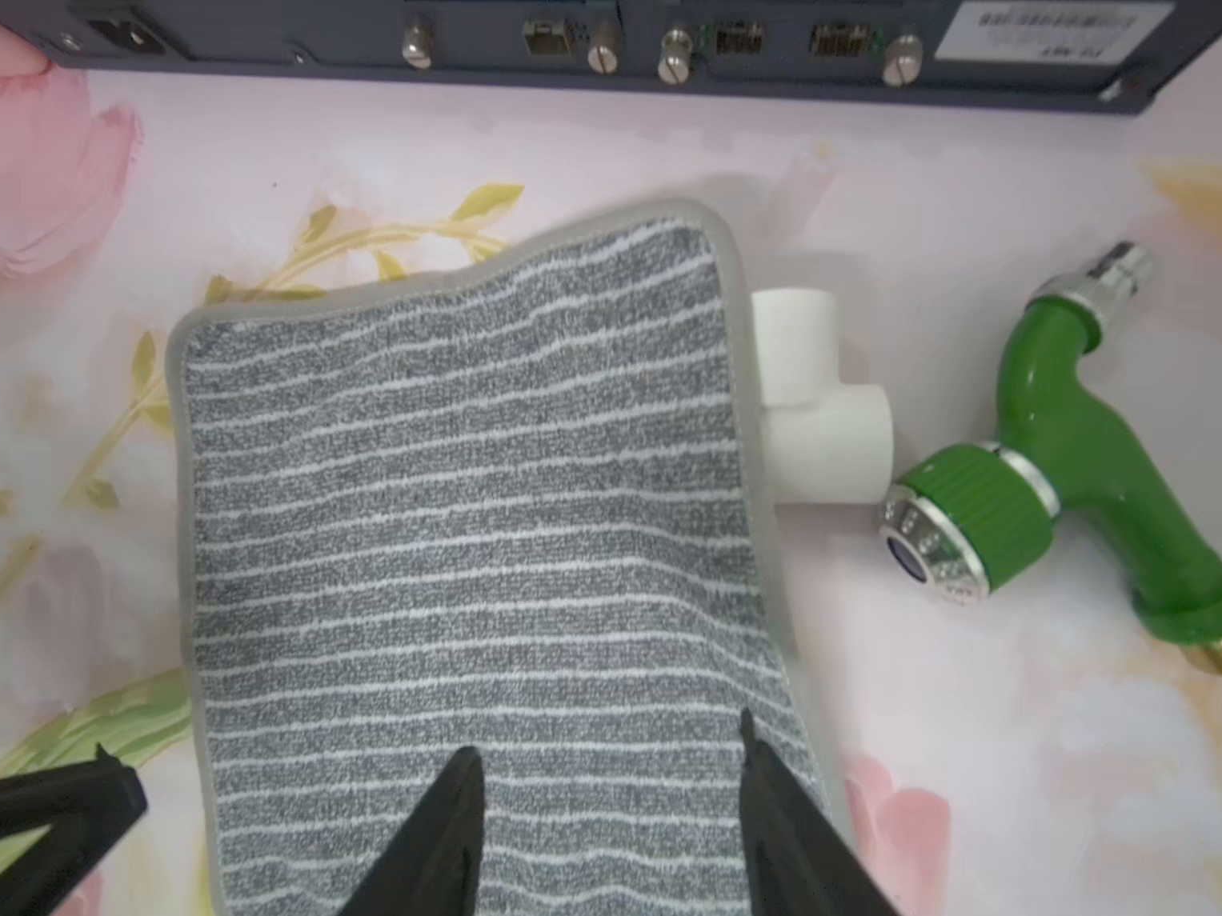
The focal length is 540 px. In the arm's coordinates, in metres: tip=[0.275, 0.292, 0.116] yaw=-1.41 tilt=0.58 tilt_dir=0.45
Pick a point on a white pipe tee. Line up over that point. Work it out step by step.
White pipe tee: pixel (811, 399)
Going straight down, the gripper lands at: (661, 649)
Gap right in the image ≈ 0.047 m
Gap up in the image ≈ 0.075 m
Image right, in the arm's axes = (cos(yaw), sin(yaw)) = (cos(-1.41), sin(-1.41)) = (0.160, -0.987)
Image up, in the arm's axes = (-sin(yaw), cos(yaw)) = (0.987, 0.160)
Move = gap right × image right + gap up × image up = 0.047 × (0.160, -0.987) + 0.075 × (0.987, 0.160) = (0.082, -0.034) m
Target = tip + move = (0.275, 0.292) + (0.082, -0.034) = (0.357, 0.258) m
Distance to move = √(0.082² + (-0.034)²) = 0.089 m
Lined up already (within 0.02 m)? 0.089 ≥ 0.02, so no
